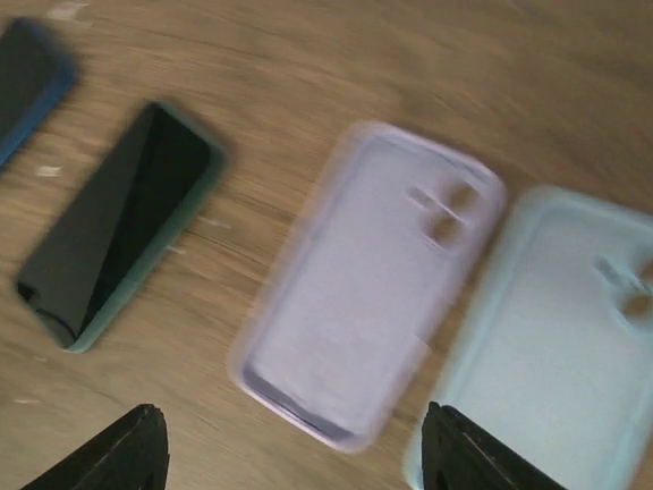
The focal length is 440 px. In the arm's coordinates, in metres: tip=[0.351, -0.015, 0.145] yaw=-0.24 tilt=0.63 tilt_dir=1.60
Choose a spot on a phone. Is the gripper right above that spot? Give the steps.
Phone: at (145, 192)
Going straight down, the gripper lands at: (344, 384)
Error right in the picture ≈ -0.110 m
Error up in the picture ≈ 0.105 m
Picture right, in the arm's axes = (cos(yaw), sin(yaw)) = (cos(-0.24), sin(-0.24)) = (0.971, -0.238)
Picture up, in the arm's axes = (-sin(yaw), cos(yaw)) = (0.238, 0.971)
Move = error right × picture right + error up × picture up = -0.110 × (0.971, -0.238) + 0.105 × (0.238, 0.971) = (-0.082, 0.128) m
New position = tip + move = (0.351, -0.015) + (-0.082, 0.128) = (0.269, 0.113) m
Length of the move = √((-0.082)² + 0.128²) = 0.152 m
Lined up (within 0.02 m)? 0.152 ≥ 0.02, so no
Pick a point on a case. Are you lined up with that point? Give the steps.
Case: at (372, 269)
Going straight down, the gripper lands at: (344, 384)
Error right in the picture ≈ 0.015 m
Error up in the picture ≈ 0.056 m
Picture right, in the arm's axes = (cos(yaw), sin(yaw)) = (cos(-0.24), sin(-0.24)) = (0.971, -0.238)
Picture up, in the arm's axes = (-sin(yaw), cos(yaw)) = (0.238, 0.971)
Move = error right × picture right + error up × picture up = 0.015 × (0.971, -0.238) + 0.056 × (0.238, 0.971) = (0.028, 0.051) m
New position = tip + move = (0.351, -0.015) + (0.028, 0.051) = (0.379, 0.036) m
Length of the move = √(0.028² + 0.051²) = 0.058 m
Lined up (within 0.02 m)? 0.058 ≥ 0.02, so no
